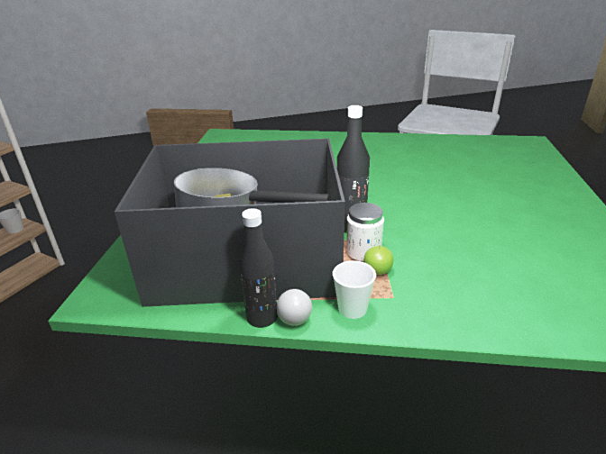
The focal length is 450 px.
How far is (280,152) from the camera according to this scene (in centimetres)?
105.4

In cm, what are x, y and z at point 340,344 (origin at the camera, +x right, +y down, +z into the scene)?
(6.7, 21.2, 81.5)

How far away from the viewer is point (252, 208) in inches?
31.17

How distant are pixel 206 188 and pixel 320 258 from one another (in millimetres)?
339

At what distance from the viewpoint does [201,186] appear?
102.1 centimetres

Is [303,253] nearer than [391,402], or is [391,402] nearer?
[303,253]

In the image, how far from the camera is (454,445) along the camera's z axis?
4.346 ft

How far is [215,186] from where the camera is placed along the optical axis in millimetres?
1034

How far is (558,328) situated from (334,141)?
0.99 m

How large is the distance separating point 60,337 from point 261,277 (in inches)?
52.07

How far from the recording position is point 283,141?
104.0 cm

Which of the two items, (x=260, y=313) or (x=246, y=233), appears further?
(x=260, y=313)

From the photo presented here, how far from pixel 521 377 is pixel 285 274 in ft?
3.58

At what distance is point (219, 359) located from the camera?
1.62m

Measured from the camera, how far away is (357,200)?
1056 millimetres

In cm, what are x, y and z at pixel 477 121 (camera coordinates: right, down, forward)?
(89.2, -54.2, 230.2)

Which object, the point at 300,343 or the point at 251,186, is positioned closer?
the point at 300,343
